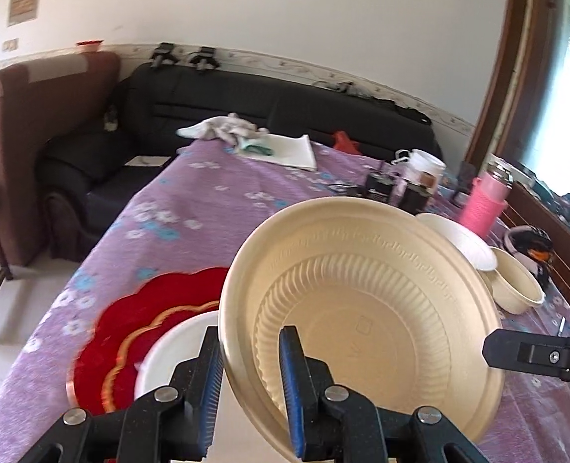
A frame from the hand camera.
From the viewpoint of this photo, the red scalloped plate seen at [136, 317] is 19 centimeters away.
Along the camera's viewing axis, pixel [196, 202] is 40 centimeters out.
Comparing the table seen at [174, 218] with the beige plastic plate seen at [359, 334], the nearer to the camera is the beige plastic plate.
Of pixel [321, 10] and pixel [167, 445], nearest the camera position is pixel [167, 445].
From the viewpoint of this photo, pixel [385, 380] is 15 centimeters away.
Pixel [259, 250] is at a depth of 14 centimeters.
